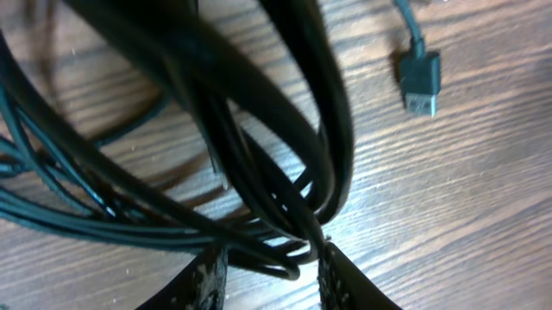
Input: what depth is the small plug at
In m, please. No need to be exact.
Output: 0.12 meters
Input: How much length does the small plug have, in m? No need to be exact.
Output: 0.03 meters
